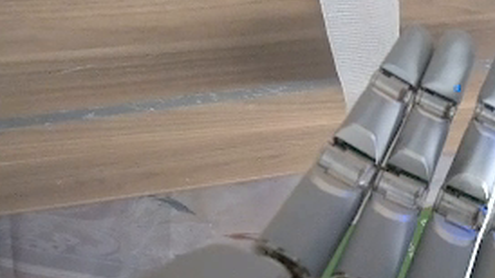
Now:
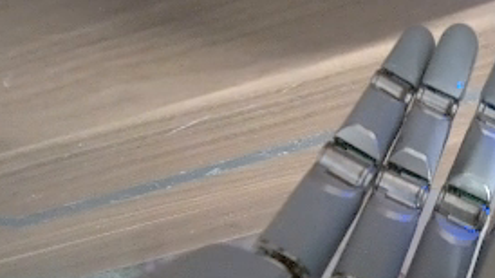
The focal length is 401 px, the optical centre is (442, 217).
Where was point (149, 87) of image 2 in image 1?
[51, 35]
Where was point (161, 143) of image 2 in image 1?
[49, 80]
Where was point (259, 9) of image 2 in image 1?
[134, 2]
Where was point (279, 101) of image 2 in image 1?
[147, 64]
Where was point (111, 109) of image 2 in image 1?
[17, 45]
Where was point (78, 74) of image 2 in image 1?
[3, 17]
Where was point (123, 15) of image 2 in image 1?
out of view
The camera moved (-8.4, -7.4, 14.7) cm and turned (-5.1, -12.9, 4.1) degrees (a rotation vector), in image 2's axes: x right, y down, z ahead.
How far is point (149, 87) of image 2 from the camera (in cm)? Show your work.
Same point in image 1: (51, 35)
Lens distortion: small, but non-square pixels can throw off triangulation
Estimated depth ≈ 18.0 cm
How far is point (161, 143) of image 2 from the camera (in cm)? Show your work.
Same point in image 1: (49, 80)
Lens distortion: small, but non-square pixels can throw off triangulation
Estimated depth ≈ 23.3 cm
